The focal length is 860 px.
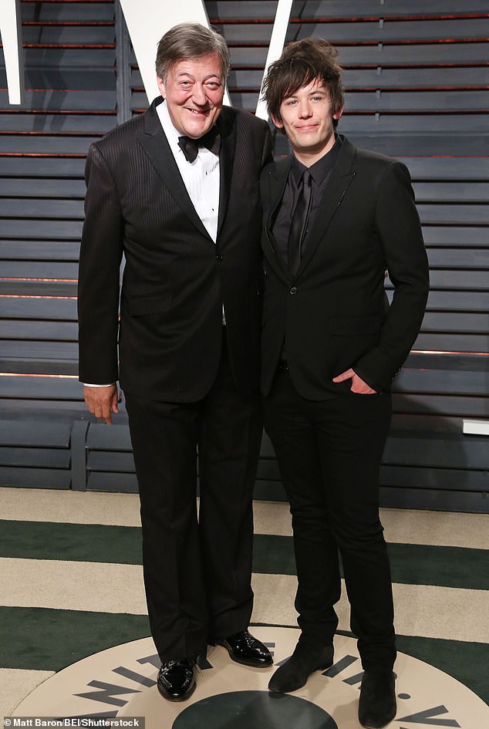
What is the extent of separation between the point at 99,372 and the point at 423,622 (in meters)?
1.48

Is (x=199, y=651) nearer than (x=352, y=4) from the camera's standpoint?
Yes

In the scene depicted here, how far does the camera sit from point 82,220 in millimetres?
4477

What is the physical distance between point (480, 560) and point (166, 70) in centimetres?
240

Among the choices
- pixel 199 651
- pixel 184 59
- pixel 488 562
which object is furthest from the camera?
pixel 488 562

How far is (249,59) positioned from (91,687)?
9.85 ft

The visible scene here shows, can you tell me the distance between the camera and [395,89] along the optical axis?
13.6 ft

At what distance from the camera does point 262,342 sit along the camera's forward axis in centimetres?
241

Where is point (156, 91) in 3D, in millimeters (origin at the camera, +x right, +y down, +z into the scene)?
(-422, -1304, 4109)

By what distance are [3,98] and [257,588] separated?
2.79 metres

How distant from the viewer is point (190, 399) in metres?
2.47

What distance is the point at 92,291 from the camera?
2455 mm

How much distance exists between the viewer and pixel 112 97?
171 inches

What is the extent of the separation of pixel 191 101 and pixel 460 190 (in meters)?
2.24

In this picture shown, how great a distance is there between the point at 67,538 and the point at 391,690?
1.83m

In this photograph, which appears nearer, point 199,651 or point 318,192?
point 318,192

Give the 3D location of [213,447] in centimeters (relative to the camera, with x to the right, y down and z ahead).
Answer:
(-10, 26, 265)

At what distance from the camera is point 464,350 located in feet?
13.9

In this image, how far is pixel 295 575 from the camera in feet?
11.2

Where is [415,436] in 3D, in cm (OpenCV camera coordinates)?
(84, 35, 421)

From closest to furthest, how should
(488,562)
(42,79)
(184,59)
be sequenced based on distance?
(184,59) → (488,562) → (42,79)

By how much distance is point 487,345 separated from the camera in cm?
421

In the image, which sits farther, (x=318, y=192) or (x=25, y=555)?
(x=25, y=555)
